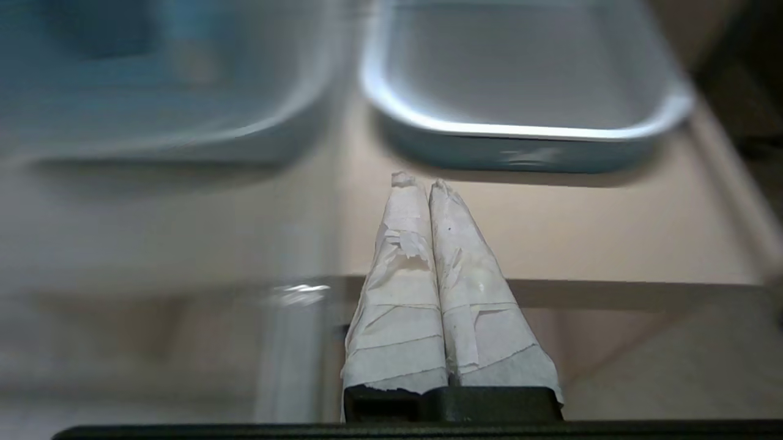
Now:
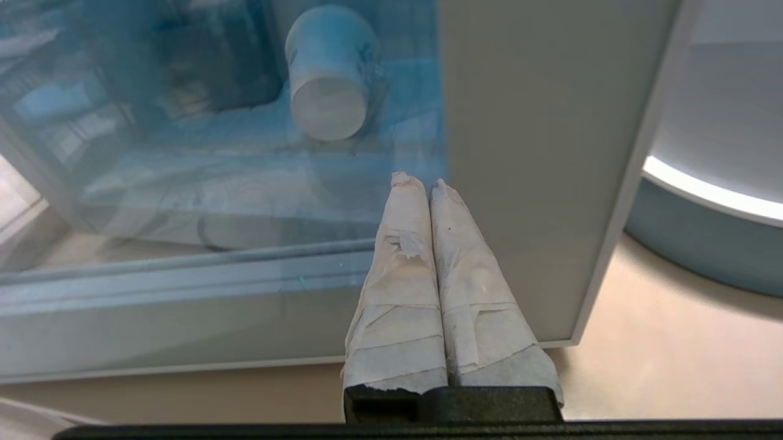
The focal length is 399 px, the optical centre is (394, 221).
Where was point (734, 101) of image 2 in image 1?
[487, 56]
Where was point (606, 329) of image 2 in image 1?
[371, 194]
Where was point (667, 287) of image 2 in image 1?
[407, 172]
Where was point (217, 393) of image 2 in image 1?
[158, 243]
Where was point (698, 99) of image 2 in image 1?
[467, 54]
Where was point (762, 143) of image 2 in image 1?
[490, 86]
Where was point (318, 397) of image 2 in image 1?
[217, 238]
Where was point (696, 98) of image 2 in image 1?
[467, 53]
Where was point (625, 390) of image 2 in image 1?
[372, 221]
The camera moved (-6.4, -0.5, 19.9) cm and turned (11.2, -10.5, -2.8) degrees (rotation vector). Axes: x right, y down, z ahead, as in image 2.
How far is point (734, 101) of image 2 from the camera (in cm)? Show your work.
Match in image 1: (487, 56)
Lens distortion: small
Without the rotation = (487, 56) rotated by (-11.2, 10.5, 2.8) degrees = (567, 141)
Disparity in x = 567 - 734 = -167 px
Pixels from centre = 567 - 394 = 173 px
Depth = (focal length × move right - pixels from centre × move ahead) / disparity = (399 × (-6.4) - 173 × 19.9) / (-167) = (-2553.6 - 3442.7) / (-167) = -5996.3 / (-167) = 35.9 cm
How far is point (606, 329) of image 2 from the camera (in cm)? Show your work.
Match in image 1: (371, 194)
Lens distortion: small
Without the rotation = (371, 194) rotated by (-11.2, 10.5, 2.8) degrees = (444, 273)
Disparity in x = 444 - 606 = -162 px
Pixels from centre = 444 - 394 = 50 px
Depth = (focal length × move right - pixels from centre × move ahead) / disparity = (399 × (-6.4) - 50 × 19.9) / (-162) = (-2553.6 - 995) / (-162) = -3548.6 / (-162) = 21.9 cm
